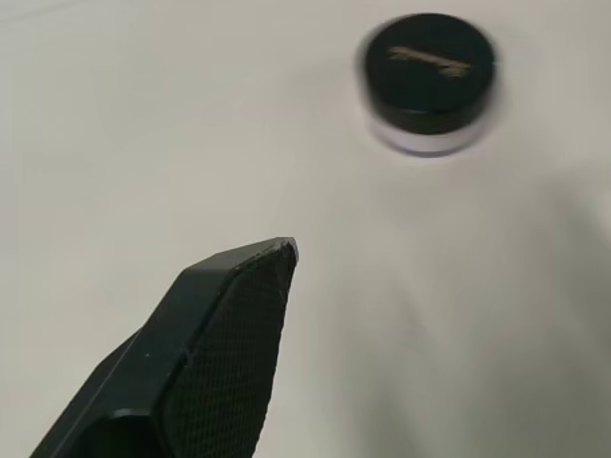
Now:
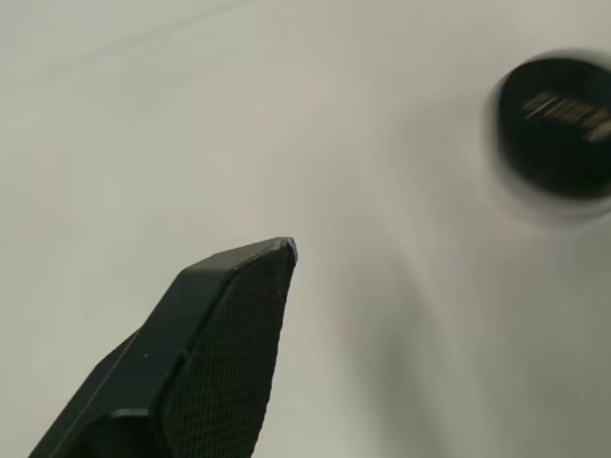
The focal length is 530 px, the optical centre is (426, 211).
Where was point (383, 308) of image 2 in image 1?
[281, 218]
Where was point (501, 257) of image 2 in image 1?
[386, 178]
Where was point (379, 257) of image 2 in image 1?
[281, 178]
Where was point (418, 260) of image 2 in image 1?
[315, 181]
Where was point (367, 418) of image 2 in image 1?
hidden
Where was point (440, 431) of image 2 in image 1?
[321, 312]
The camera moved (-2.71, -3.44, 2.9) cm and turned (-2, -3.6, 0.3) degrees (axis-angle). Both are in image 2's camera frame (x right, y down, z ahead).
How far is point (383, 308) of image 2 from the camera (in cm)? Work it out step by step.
In image 1: (281, 218)
Lens distortion: small
Corrected for the turn = (281, 218) rotated by (2, 3.6, -0.3) degrees = (316, 200)
Shift in y = 200 - 308 = -108 px
Pixels from centre = 200 - 211 = -11 px
Depth = (focal length * move down - pixels from centre * move ahead) / shift = (530 * (-3.44) - (-11) * 2.9) / (-108) = (-1823.2 - (-31.9)) / (-108) = -1791.3 / (-108) = 16.6 cm
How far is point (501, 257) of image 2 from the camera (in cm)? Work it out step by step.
In image 1: (386, 178)
Lens distortion: small
Corrected for the turn = (386, 178) rotated by (2, 3.6, -0.3) degrees = (419, 160)
Shift in y = 160 - 257 = -97 px
Pixels from centre = 160 - 211 = -51 px
Depth = (focal length * move down - pixels from centre * move ahead) / shift = (530 * (-3.44) - (-51) * 2.9) / (-97) = (-1823.2 - (-147.9)) / (-97) = -1675.3 / (-97) = 17.3 cm
